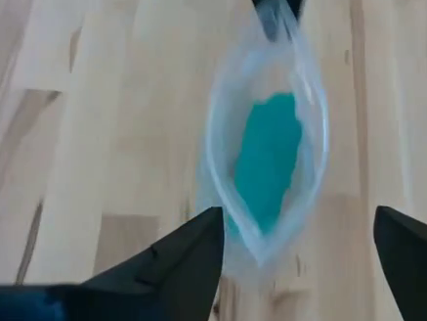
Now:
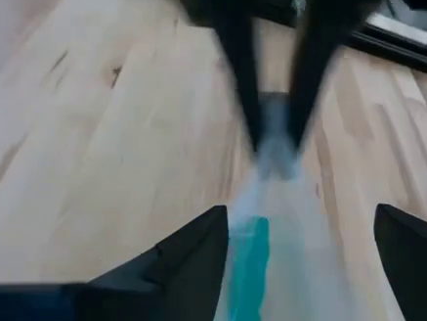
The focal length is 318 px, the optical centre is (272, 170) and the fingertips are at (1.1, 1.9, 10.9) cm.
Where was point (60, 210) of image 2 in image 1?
[125, 82]
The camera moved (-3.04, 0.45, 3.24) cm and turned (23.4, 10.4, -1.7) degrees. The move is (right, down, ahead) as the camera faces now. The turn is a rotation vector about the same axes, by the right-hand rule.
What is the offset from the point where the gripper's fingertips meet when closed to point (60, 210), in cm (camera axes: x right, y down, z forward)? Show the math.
In image 1: (125, 82)
Lens distortion: small, but the parallax is too slight for a reliable depth
Depth ~ 22.4 cm
Right of the camera ~ -15.1 cm
Down from the camera ~ 2.9 cm
From the fingertips = (right, down, depth) - fingertips = (-15.1, 2.9, 22.4) - (1.1, 1.9, 10.9) = (-16.2, 1.0, 11.5) cm
Would the fingertips close on that exact spot? no
